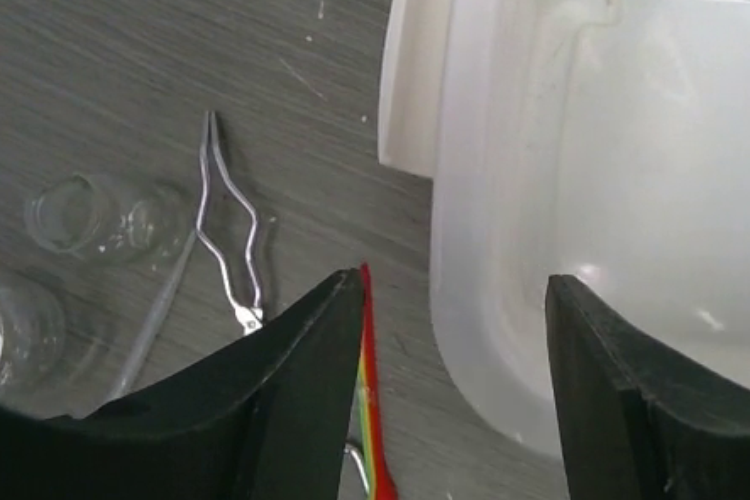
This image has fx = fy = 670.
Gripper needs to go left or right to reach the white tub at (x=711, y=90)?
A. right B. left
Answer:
A
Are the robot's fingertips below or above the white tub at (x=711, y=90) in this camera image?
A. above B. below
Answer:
B
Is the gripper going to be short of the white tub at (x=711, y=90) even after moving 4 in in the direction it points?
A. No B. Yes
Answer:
B
